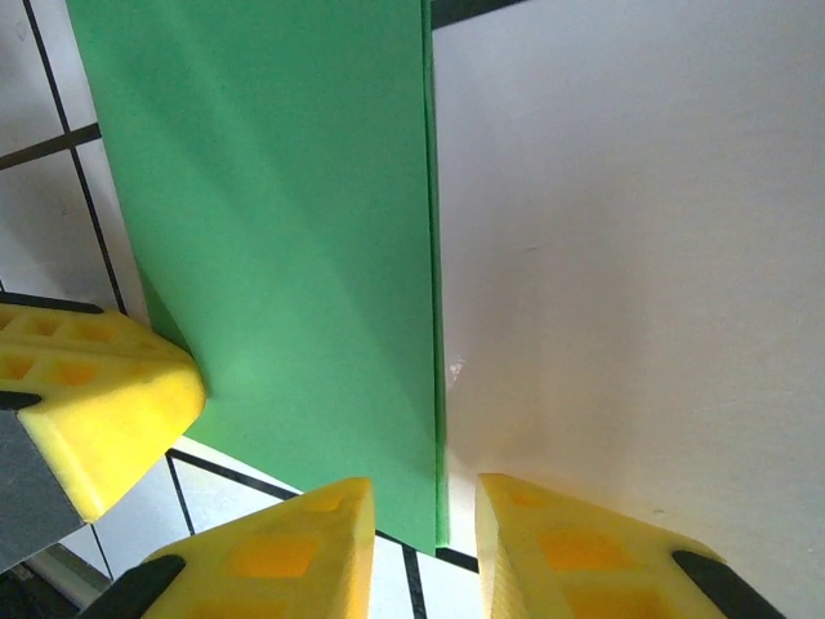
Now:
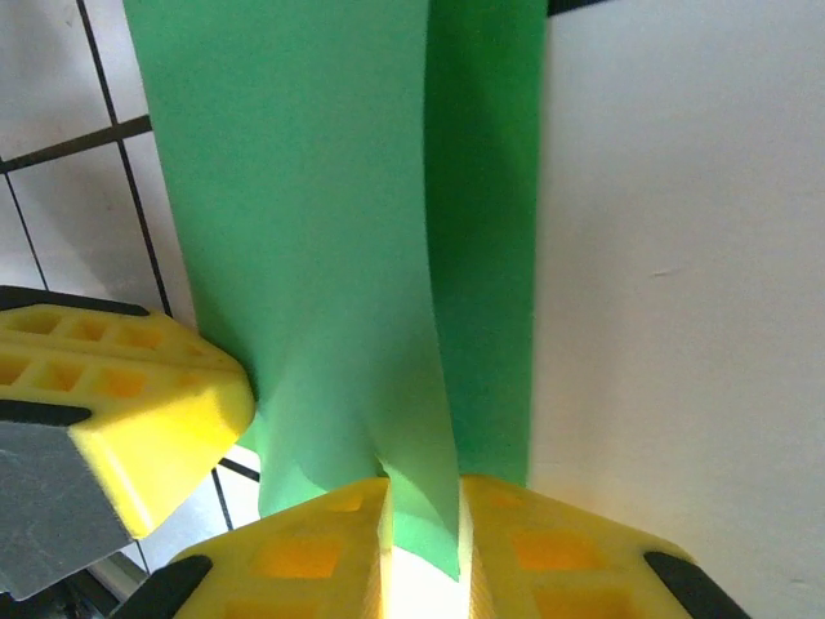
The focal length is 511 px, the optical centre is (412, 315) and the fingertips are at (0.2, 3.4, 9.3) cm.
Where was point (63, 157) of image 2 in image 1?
[19, 165]
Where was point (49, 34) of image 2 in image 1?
[4, 48]
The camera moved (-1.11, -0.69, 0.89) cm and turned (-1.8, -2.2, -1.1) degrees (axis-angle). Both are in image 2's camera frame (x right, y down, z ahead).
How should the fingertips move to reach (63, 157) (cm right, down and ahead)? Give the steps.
Match in image 1: (19, 165)
Lens distortion: small, but the point shifts too little to triangulate reliably
Estimated depth ≈ 16.1 cm
Right of the camera = (x - centre x) · depth / focal length = (63 - 412) · 16.1 / 511 = -11.0 cm
Down from the camera = (y - centre y) · depth / focal length = (157 - 315) · 16.1 / 511 = -5.0 cm
From the fingertips = (right, down, depth) - fingertips = (-11.0, -5.0, 16.1) - (0.2, 3.4, 9.3) = (-11.2, -8.4, 6.8) cm
Would the fingertips close on that exact spot? no
